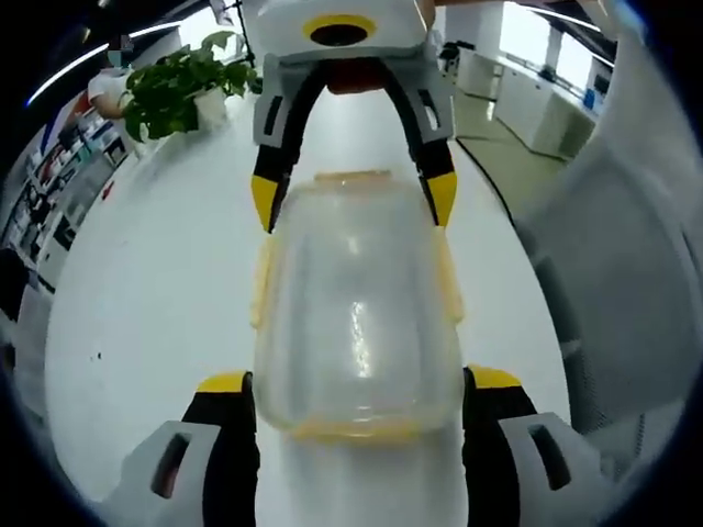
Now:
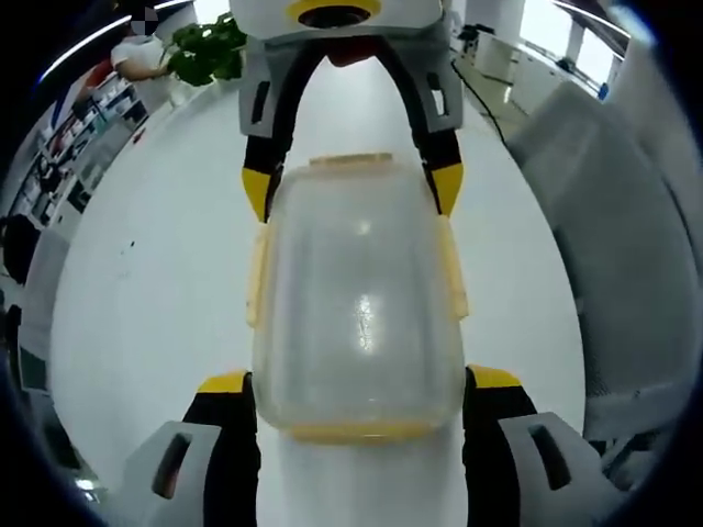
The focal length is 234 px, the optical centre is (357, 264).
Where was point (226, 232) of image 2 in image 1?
[178, 383]
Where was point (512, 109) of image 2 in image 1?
[497, 126]
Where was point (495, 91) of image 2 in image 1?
[478, 109]
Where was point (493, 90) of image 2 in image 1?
[476, 108]
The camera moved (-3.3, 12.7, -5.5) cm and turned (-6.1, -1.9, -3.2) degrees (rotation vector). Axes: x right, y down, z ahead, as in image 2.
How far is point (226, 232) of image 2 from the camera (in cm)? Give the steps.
Same point in image 1: (178, 383)
Lens distortion: too large to triangulate
Depth ≈ 22.9 cm
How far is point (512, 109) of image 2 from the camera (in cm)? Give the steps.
Same point in image 1: (497, 126)
Lens distortion: too large to triangulate
Depth ≈ 182.8 cm
